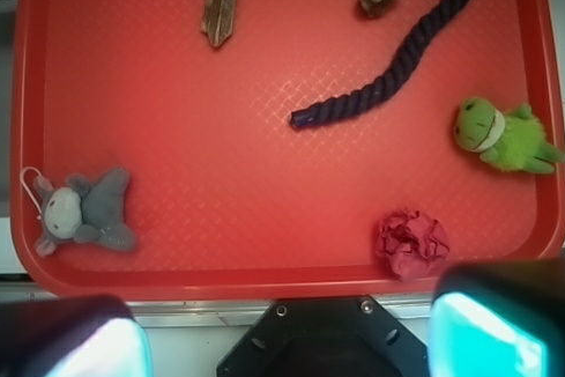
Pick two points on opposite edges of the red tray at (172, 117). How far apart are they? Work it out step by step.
Real span ≈ 40.0 cm
Edges: (12, 103), (558, 90)
Apparent span = sqrt((558 - 12)^2 + (103 - 90)^2) = 546 px
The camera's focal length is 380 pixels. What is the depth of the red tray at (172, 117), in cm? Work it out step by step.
Depth = focal length * real span / apparent span = 380 * 40.0 / 546 = 27.8 cm
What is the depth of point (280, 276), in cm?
26.4
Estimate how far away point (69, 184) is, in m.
0.261
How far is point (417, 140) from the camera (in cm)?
28.3
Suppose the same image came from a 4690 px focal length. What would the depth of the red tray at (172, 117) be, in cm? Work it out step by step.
Depth = focal length * real span / apparent span = 4690 * 40.0 / 546 = 343.6 cm
